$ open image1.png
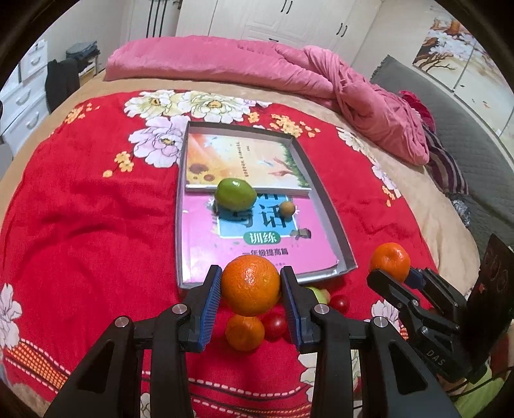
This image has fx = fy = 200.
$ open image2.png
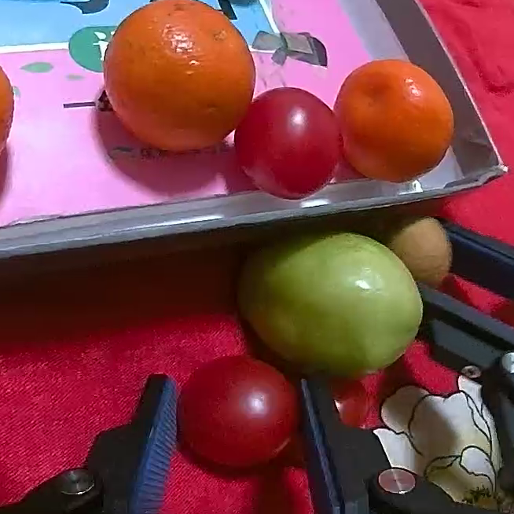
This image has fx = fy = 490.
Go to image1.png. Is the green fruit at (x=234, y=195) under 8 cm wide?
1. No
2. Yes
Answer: 2. Yes
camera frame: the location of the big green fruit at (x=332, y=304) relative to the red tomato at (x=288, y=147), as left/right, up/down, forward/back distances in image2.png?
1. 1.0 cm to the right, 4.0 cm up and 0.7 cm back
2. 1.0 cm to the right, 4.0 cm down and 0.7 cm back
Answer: 2. 1.0 cm to the right, 4.0 cm down and 0.7 cm back
